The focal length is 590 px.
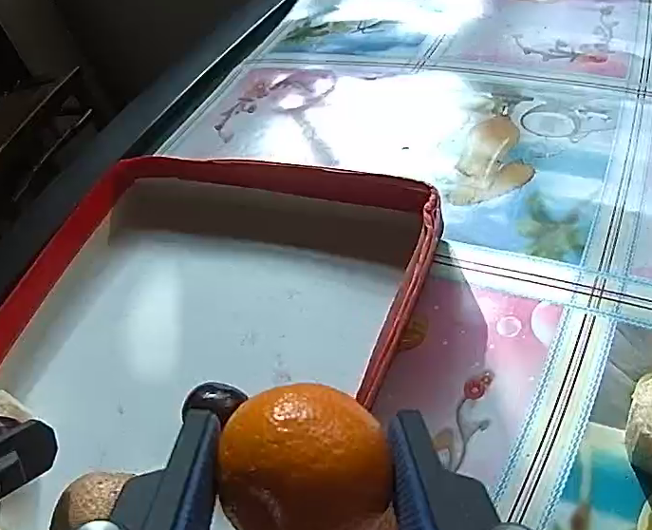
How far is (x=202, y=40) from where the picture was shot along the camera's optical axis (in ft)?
1.561

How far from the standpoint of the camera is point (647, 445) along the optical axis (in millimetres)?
156

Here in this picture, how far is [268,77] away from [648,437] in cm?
33.9

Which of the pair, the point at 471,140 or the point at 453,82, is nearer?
the point at 471,140

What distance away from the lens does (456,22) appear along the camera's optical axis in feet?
1.250

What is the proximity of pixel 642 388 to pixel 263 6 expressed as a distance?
0.446m

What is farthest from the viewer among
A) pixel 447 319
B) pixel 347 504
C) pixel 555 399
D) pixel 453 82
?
pixel 453 82

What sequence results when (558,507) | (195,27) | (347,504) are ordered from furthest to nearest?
(195,27)
(558,507)
(347,504)

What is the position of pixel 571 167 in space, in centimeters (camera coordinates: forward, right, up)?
(26.2, 11.9, 4.7)

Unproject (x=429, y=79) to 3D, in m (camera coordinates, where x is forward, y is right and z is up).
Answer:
(0.342, 0.064, 0.114)

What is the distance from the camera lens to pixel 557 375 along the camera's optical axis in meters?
0.198

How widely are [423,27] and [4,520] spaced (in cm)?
39.5

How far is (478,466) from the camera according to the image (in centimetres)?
18.5

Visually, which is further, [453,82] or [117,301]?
[453,82]

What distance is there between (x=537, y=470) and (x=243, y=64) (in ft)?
1.183

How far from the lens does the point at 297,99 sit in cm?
36.8

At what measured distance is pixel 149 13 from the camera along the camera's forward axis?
1.581 meters

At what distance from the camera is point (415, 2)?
411mm

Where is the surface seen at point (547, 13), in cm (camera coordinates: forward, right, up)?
(35.7, 15.4, 17.3)

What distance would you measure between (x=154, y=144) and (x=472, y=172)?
0.733 ft

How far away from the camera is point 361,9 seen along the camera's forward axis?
0.432m

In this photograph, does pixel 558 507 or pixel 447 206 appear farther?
pixel 447 206

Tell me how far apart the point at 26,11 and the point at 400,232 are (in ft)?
5.736
